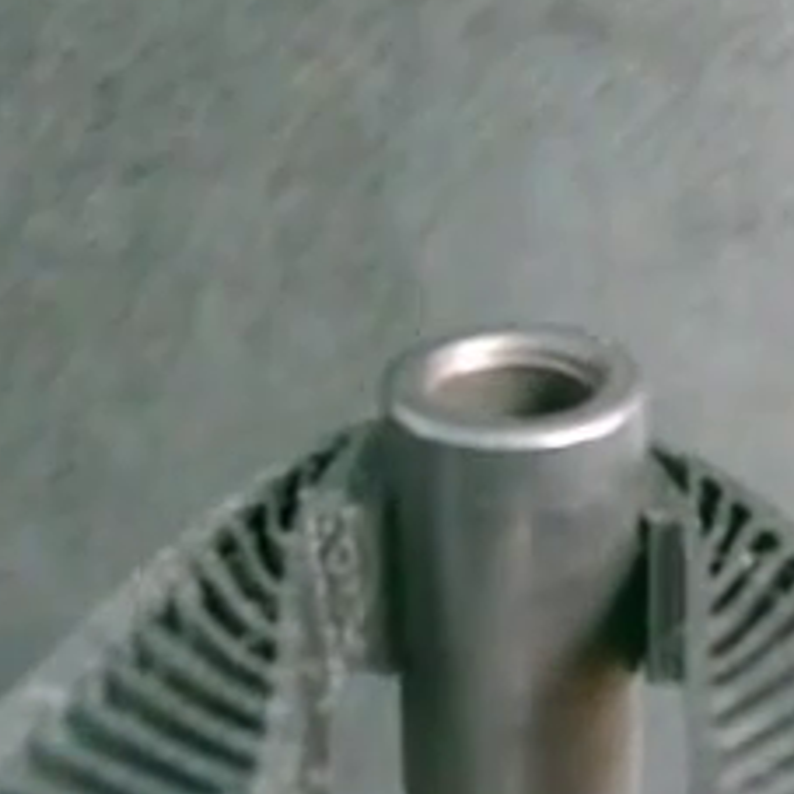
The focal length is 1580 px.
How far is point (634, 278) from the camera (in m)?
0.226
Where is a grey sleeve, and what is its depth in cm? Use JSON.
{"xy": [515, 676], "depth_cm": 12.4}
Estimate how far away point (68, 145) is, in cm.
21.2
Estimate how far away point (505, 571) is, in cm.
12.0
